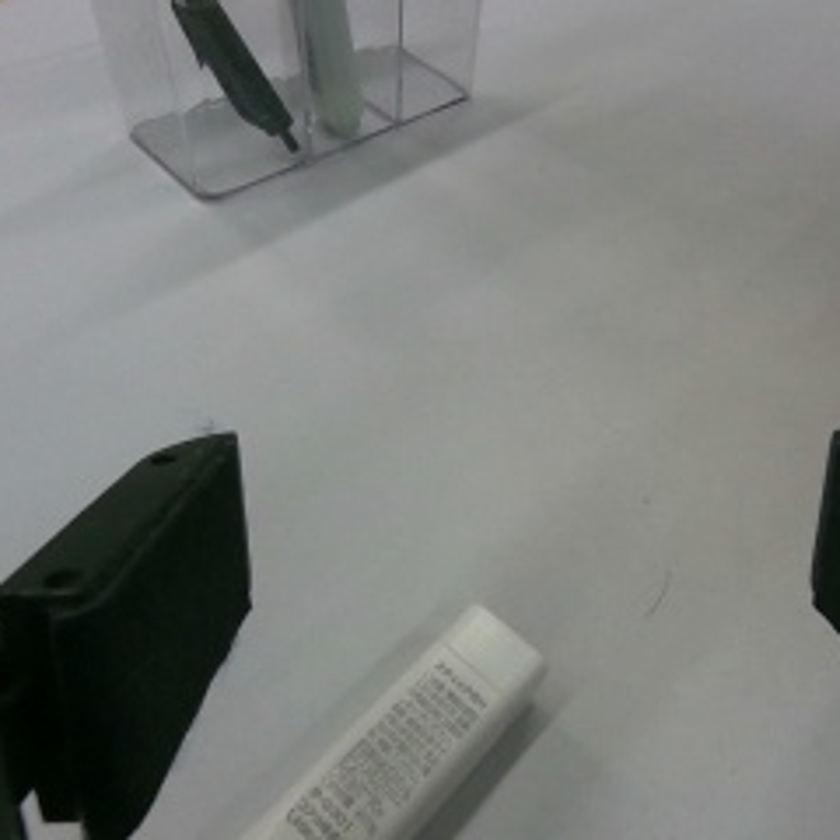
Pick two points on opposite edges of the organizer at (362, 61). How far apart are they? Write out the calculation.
Physical size ≈ 13.0 cm
Opposite edges: (120, 99), (463, 99)
Size in the image = 463 - 120 = 343 px
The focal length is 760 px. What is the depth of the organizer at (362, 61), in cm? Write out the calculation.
Distance = focal length * physical size / size in the image = 760 * 13.0 / 343 = 28.8 cm
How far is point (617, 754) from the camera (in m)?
0.156
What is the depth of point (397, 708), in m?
0.138
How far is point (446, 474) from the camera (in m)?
0.197
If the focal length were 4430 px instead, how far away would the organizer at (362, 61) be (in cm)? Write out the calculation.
Distance = focal length * physical size / size in the image = 4430 * 13.0 / 343 = 167.9 cm
